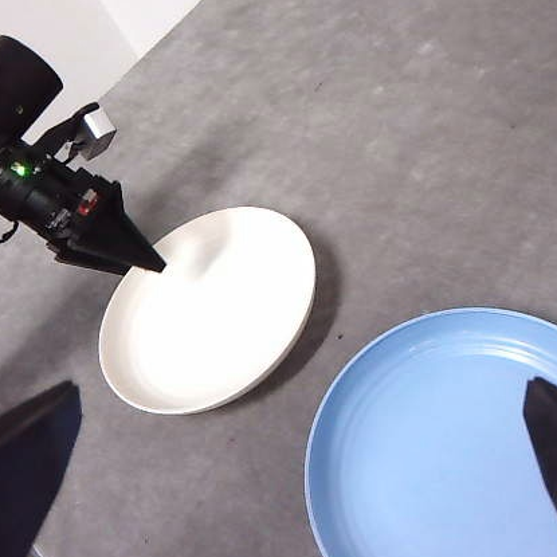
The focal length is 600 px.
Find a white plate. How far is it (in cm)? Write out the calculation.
Location: (193, 332)
Edges: (122, 398), (295, 224)
Size in the image = sqrt((295 - 122)^2 + (398 - 224)^2) = 245 px
Actual size: about 19.5 cm
Distance from the camera = focal length * actual size / size in the image = 600 * 19.5 / 245 = 47.8 cm
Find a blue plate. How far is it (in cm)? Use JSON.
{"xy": [423, 479], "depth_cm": 36.9}
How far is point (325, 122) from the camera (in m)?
0.63
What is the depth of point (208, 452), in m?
0.44
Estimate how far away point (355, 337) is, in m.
0.46
